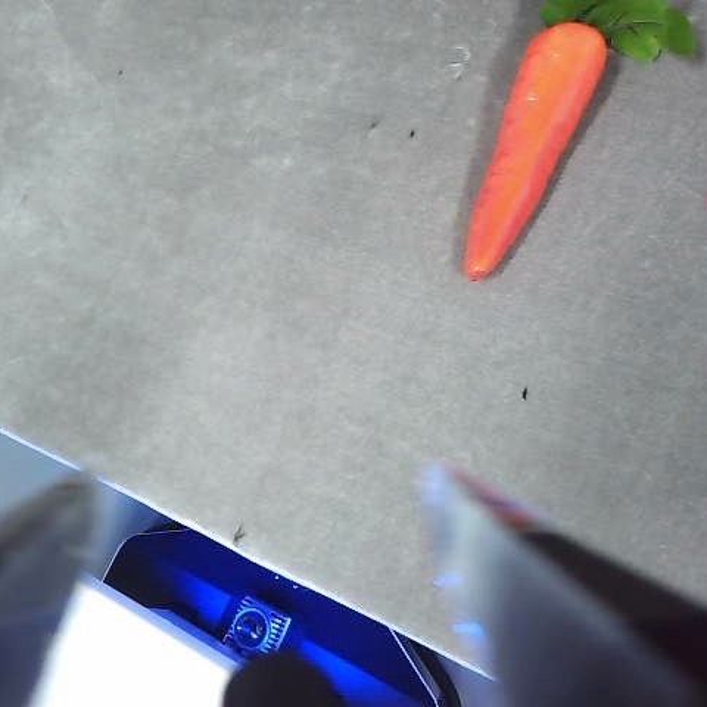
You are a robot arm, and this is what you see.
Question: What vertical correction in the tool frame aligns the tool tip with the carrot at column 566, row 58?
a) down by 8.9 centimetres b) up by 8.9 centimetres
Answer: b

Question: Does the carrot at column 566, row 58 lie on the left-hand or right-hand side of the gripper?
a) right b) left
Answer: a

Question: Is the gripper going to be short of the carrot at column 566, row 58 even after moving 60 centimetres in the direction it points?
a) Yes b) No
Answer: b

